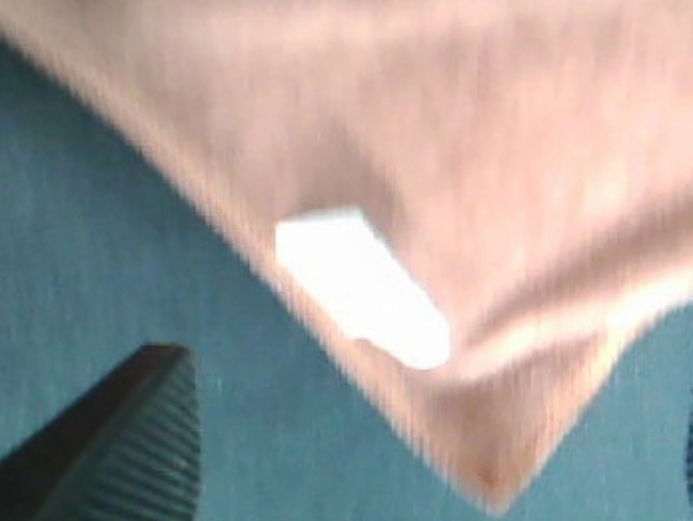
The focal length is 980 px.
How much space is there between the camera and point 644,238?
0.691 ft

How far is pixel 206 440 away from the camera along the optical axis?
0.223 meters

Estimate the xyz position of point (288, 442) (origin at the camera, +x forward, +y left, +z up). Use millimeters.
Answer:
(225, 12, -40)

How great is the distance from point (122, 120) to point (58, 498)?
111mm

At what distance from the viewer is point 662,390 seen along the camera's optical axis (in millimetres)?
232

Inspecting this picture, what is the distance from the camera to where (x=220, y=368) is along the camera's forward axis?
0.215m

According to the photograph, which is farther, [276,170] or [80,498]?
[276,170]

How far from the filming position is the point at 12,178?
0.625 ft

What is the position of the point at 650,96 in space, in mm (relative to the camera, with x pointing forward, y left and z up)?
(196, -62, 33)

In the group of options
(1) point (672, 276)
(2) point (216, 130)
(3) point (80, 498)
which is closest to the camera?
(3) point (80, 498)

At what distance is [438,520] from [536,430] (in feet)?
0.107

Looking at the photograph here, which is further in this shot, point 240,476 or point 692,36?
point 240,476

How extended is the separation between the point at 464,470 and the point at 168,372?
137 millimetres

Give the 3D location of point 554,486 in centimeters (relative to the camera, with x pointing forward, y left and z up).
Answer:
(24.1, -5.0, -5.4)

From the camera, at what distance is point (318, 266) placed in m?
0.205

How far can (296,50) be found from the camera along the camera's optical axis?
184mm

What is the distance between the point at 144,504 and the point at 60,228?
10.2cm

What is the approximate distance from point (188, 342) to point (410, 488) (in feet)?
0.210

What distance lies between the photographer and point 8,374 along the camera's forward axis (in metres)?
0.209

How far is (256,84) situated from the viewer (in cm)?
18.6

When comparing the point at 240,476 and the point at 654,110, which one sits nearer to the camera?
the point at 654,110

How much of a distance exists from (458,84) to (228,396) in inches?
3.26

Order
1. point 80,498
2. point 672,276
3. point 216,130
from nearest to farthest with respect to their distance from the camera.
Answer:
point 80,498
point 216,130
point 672,276
